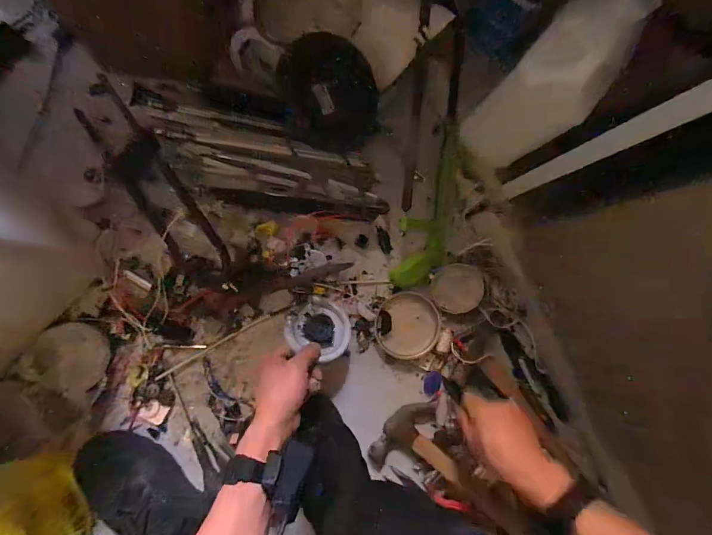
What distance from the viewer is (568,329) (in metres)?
0.569

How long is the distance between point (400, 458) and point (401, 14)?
2.246 ft

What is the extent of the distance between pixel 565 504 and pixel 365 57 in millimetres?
632

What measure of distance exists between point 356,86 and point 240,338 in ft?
1.458

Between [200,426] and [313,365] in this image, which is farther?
[200,426]

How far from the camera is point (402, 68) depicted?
1.781 feet

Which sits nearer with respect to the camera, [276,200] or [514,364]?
[276,200]

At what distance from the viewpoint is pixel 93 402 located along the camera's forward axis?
1.701 ft

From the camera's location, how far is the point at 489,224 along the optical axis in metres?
0.599

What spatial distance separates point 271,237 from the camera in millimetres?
573

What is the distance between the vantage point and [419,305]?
60.4cm

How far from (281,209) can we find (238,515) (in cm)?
40.9

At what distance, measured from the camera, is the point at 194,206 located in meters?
0.541

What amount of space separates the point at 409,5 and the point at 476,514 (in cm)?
76.1

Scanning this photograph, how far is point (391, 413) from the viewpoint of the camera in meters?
0.597

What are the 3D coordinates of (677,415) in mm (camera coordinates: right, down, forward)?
(409, 189, 449)

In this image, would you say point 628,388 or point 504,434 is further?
point 628,388

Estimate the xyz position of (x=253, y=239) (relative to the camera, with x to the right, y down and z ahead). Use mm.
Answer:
(-164, -46, 567)

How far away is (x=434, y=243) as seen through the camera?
0.616m

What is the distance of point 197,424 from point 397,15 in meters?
0.672

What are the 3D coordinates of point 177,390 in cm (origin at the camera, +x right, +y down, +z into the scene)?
(-27.2, 18.7, 53.7)
